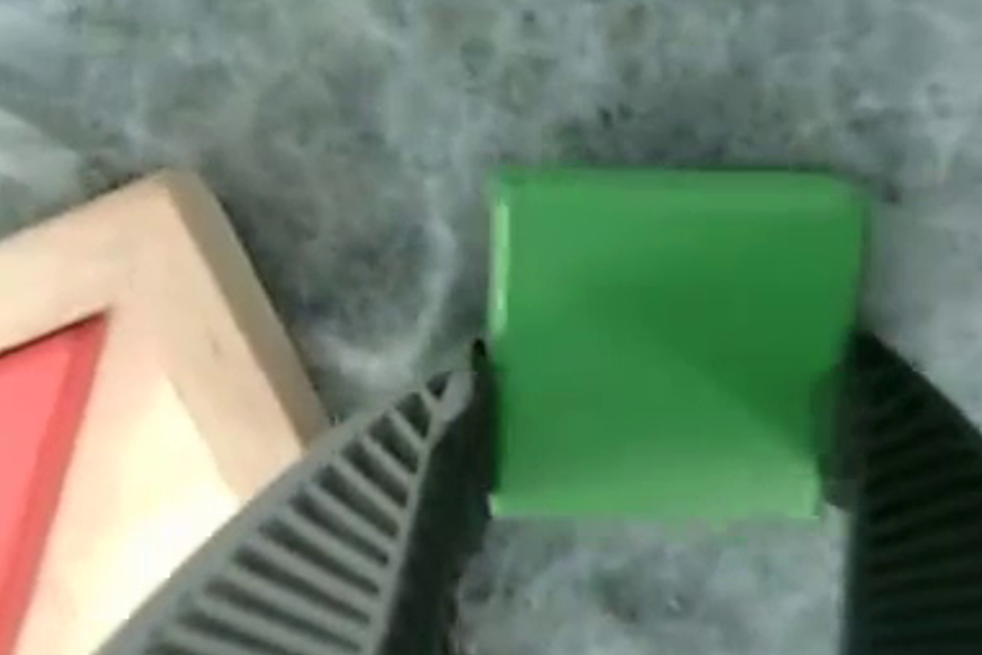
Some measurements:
Q: width of the green square at <671, 305>? Round it.
A: I'd say 3 cm.
